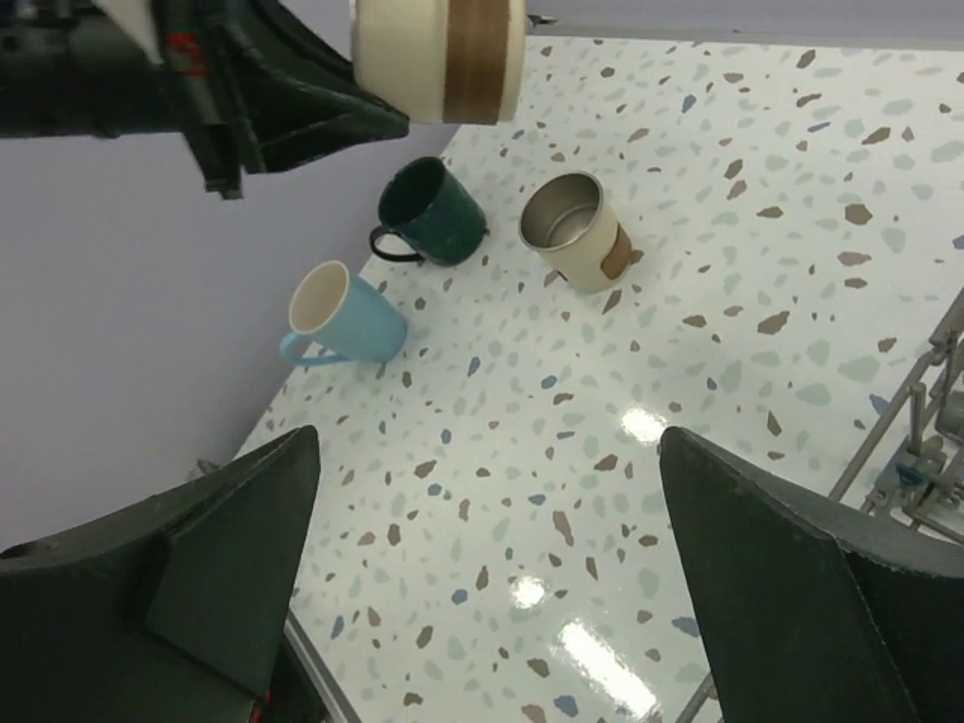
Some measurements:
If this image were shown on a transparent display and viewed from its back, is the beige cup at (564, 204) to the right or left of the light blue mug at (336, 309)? Left
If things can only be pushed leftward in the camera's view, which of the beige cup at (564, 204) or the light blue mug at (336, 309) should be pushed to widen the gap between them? The light blue mug
